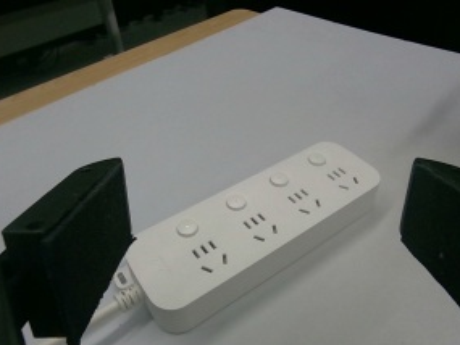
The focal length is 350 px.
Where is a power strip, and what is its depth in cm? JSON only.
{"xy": [200, 258], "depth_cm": 23.2}
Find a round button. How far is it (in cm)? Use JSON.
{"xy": [188, 228], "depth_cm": 24.8}
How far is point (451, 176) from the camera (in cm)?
8.7
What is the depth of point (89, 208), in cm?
8.0
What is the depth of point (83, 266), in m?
0.078
